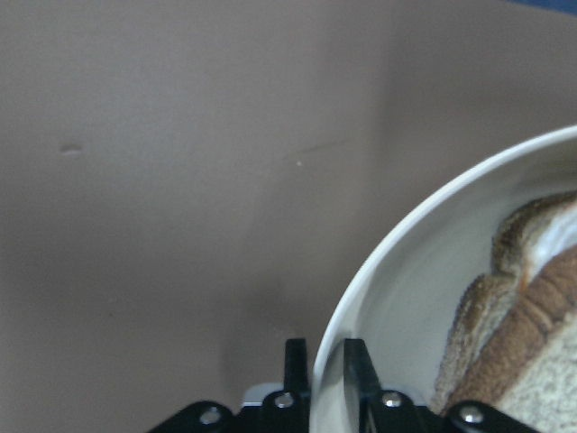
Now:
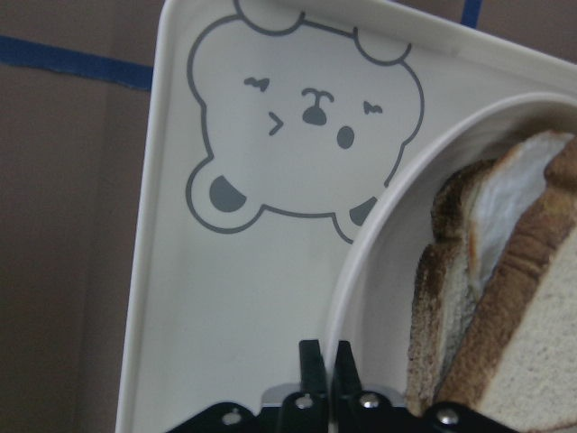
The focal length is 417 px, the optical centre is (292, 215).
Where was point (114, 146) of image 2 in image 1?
out of view
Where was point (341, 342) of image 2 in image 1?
on the gripper
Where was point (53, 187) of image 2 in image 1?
out of view
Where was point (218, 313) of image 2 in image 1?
out of view
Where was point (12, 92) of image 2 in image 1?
out of view
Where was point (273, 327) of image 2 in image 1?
out of view
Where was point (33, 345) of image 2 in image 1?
out of view
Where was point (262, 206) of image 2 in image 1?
out of view
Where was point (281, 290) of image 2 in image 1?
out of view
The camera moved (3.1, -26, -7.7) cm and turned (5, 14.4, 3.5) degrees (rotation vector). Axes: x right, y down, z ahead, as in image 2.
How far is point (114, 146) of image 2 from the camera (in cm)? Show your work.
In image 1: out of view, so can't triangulate
Estimated depth ≈ 16.8 cm
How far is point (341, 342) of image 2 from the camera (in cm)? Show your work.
In image 1: it moves with the camera, so can't triangulate
Estimated depth ≈ 15.4 cm
